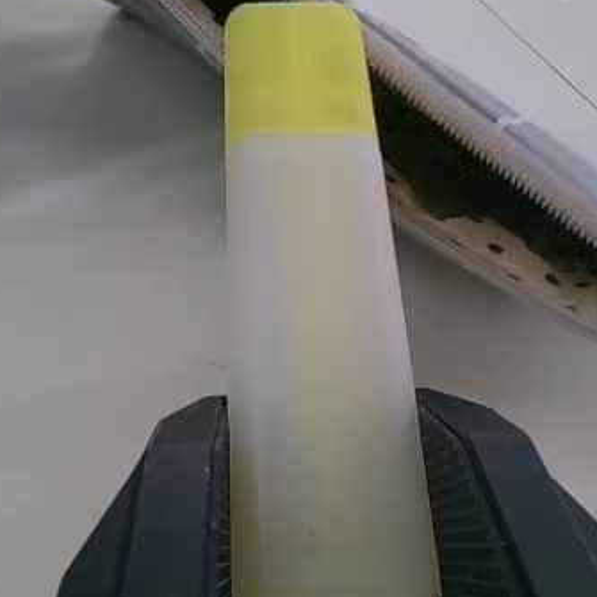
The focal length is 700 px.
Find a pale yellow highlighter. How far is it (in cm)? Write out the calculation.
Position in the image: (321, 346)
Endpoints: (235, 334), (404, 329)
Apparent size = sqrt((404 - 235)^2 + (334 - 329)^2) = 169 px
Actual size: about 2.3 cm
Depth = focal length * actual size / apparent size = 700 * 2.3 / 169 = 9.5 cm
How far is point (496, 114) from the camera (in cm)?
14.3
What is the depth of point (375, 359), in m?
0.090
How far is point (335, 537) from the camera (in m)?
0.081
